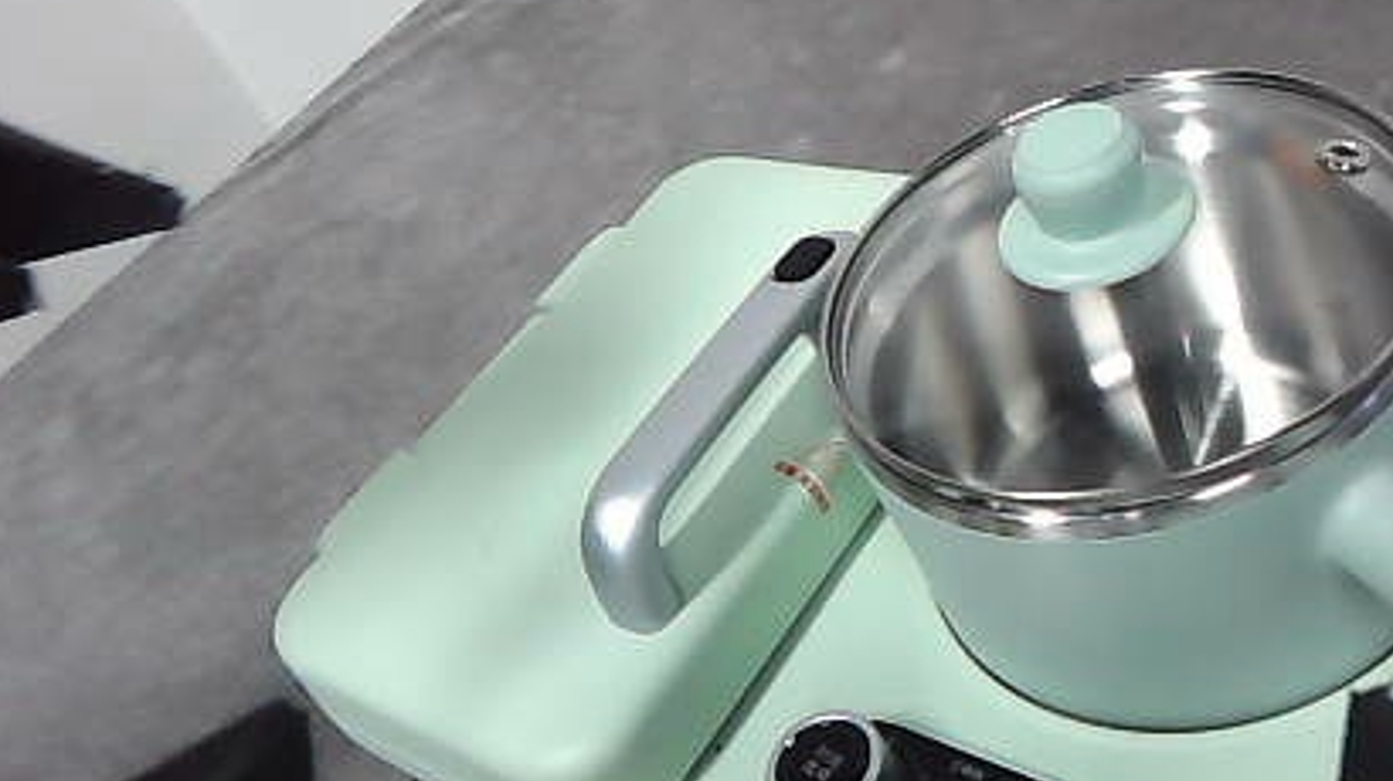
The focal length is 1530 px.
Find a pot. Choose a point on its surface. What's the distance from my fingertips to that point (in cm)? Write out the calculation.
Where the fingertips would meet: pixel (837, 747), depth ≈ 12.3 cm
Pot: pixel (1180, 504), depth ≈ 33.2 cm
Ahead = object depth − fingertip depth = 33.2 − 12.3 = 20.9 cm
Right of the fingertips ≈ 7.6 cm
Down from the fingertips ≈ -0.2 cm
Straight-line distance = √(ahead² + right² + down²) = √(20.9² + 7.6² + (-0.2)²) = 22.2 cm
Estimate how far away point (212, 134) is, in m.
1.594
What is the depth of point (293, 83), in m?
1.571
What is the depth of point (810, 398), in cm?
46.7
